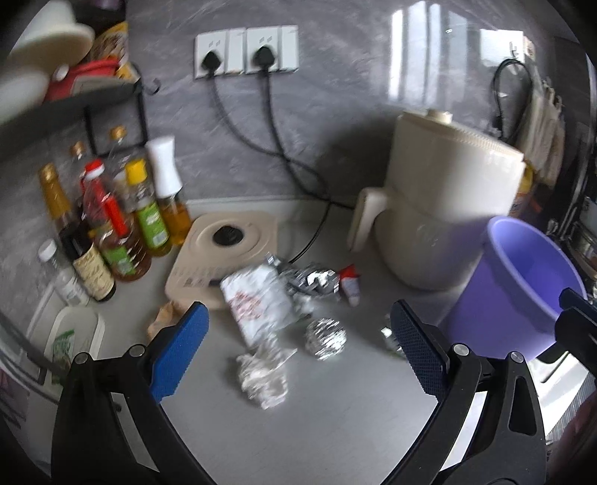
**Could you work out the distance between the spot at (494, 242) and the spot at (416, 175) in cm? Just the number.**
13.9

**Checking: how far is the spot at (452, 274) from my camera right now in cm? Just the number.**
29.7

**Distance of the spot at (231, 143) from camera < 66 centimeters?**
Yes

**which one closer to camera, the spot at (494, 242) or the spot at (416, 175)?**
spot at (494, 242)

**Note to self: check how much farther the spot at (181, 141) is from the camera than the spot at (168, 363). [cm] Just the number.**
30.4

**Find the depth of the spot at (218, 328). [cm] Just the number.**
28.0

